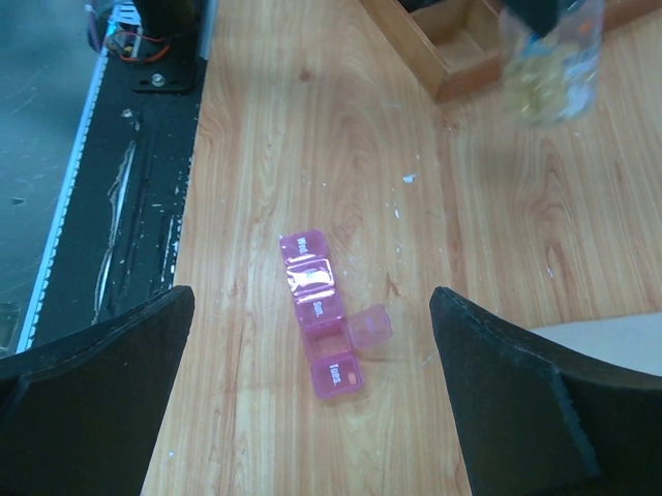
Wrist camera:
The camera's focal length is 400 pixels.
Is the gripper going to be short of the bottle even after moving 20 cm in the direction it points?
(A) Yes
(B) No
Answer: B
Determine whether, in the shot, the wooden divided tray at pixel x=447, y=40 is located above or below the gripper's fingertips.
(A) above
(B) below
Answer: A
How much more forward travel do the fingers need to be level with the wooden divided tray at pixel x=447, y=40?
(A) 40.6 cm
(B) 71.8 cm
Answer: A
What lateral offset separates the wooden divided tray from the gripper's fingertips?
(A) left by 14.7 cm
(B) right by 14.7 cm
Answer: B
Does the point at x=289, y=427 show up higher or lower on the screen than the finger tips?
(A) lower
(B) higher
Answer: A
